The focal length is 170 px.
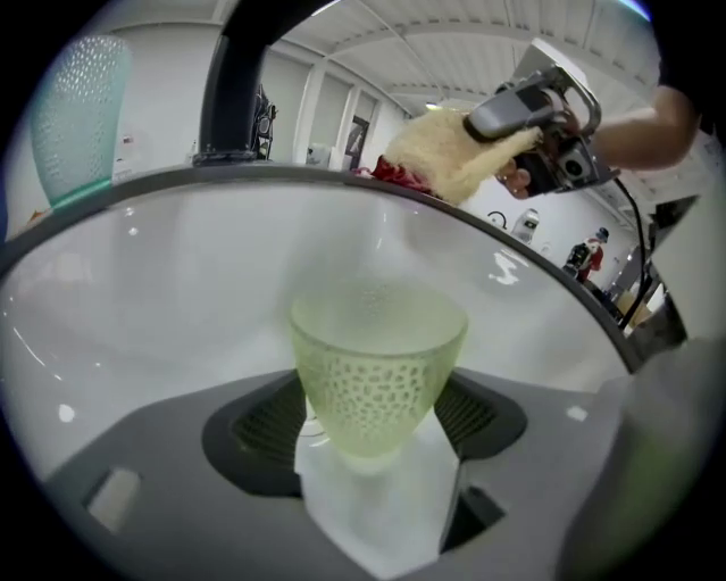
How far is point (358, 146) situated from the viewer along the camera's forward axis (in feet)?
11.23

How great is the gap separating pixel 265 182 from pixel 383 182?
0.528ft

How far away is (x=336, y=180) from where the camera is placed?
157 millimetres

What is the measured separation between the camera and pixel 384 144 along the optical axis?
3549mm

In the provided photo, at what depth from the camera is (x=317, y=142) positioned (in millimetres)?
2776

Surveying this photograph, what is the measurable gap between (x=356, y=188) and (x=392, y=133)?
16.893 ft

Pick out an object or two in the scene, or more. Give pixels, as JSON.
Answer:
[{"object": "white wedge", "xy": [375, 521]}]

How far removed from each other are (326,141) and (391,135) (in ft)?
5.93

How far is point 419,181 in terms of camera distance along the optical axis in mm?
244

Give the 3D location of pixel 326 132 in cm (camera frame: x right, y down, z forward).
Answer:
(-76.9, -326.0, 273.6)

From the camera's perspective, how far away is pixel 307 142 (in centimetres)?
254.3

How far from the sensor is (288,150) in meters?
2.53

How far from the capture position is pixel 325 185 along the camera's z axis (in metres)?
0.15

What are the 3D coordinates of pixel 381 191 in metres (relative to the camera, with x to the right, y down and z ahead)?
(0.023, -0.130, 0.204)
